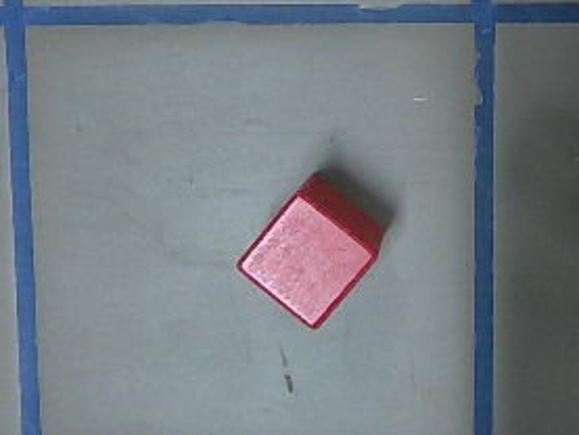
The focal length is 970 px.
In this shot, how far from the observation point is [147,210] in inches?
20.51

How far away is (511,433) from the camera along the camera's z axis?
0.517 metres

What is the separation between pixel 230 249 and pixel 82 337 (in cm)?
9.3

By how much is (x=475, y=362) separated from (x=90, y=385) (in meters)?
0.204

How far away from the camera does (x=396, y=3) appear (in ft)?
1.572

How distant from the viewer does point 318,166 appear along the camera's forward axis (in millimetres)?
503

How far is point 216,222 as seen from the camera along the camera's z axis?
517 millimetres

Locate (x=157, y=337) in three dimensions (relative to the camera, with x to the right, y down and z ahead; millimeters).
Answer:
(-68, 62, 534)

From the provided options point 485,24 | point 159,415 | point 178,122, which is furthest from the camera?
point 159,415

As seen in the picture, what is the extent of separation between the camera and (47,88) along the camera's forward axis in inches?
20.27

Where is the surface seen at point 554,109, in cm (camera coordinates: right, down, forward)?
(13.4, -5.4, 47.8)

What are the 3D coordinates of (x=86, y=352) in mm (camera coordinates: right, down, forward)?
(-105, 70, 541)

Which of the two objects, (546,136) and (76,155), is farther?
(76,155)

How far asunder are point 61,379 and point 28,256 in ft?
0.225

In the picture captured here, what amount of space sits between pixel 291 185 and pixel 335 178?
0.023 metres

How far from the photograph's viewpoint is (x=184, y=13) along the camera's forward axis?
49.6 centimetres

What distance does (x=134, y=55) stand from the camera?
50.5 cm

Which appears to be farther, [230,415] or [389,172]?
[230,415]

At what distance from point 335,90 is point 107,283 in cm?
15.8

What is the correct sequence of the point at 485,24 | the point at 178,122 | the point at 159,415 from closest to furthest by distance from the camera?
the point at 485,24 → the point at 178,122 → the point at 159,415

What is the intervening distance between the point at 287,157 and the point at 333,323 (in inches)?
3.57

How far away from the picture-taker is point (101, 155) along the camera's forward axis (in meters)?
0.518
